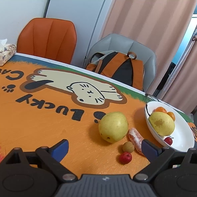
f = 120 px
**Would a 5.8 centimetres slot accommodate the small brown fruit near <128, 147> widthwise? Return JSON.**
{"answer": true}

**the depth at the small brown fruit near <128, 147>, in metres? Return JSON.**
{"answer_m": 0.25}

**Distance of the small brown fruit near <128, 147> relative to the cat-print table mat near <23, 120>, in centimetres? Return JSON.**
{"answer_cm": 23}

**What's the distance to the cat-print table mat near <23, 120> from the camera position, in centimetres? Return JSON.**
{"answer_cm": 23}

